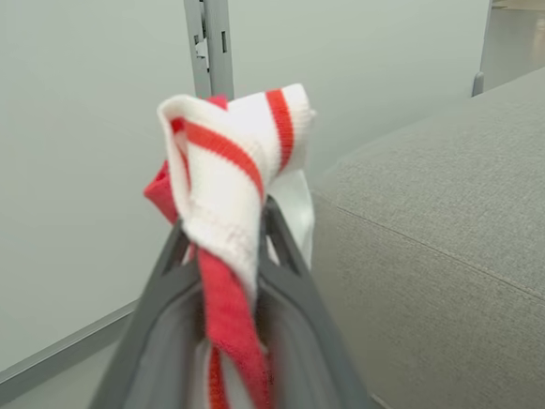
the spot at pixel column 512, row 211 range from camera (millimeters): 480
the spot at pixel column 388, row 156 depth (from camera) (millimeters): 603
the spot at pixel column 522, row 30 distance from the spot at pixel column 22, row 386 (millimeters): 3226
